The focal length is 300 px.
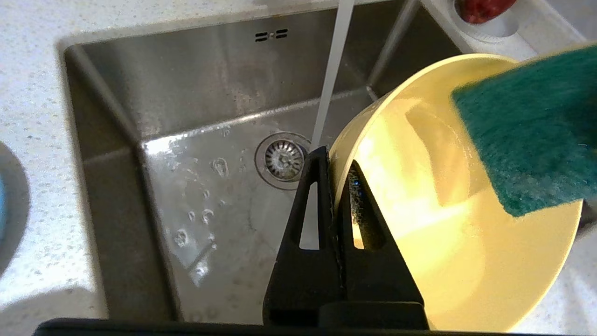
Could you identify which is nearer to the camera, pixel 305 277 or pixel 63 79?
pixel 305 277

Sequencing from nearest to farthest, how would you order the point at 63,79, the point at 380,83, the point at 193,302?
the point at 63,79 → the point at 193,302 → the point at 380,83

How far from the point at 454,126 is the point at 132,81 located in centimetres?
37.8

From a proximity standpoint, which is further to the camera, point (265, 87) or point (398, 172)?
point (265, 87)

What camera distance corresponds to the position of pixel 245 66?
427 mm

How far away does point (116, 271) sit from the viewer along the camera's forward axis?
26.9 cm

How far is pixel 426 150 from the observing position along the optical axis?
162mm

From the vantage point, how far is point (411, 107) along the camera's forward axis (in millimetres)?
152

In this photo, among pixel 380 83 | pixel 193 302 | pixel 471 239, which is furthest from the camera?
pixel 380 83

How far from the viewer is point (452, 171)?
0.162 m

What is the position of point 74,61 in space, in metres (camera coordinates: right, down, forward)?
(-0.240, -0.119, 0.324)

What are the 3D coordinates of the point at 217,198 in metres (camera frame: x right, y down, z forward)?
(-0.124, 0.039, 0.467)

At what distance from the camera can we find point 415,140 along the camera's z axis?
0.524 ft

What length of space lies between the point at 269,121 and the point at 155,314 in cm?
34.0

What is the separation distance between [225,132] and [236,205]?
5.20 inches

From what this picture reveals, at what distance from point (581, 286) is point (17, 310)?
1.630 feet

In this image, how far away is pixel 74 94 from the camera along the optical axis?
12.03 inches

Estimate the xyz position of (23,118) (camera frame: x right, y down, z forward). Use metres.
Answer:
(-0.253, -0.050, 0.278)

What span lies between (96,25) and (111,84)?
6.6cm

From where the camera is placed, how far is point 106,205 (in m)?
0.294

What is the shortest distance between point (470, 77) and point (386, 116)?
40 millimetres

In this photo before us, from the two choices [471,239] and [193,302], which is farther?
[193,302]

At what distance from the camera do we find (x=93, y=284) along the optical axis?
230mm
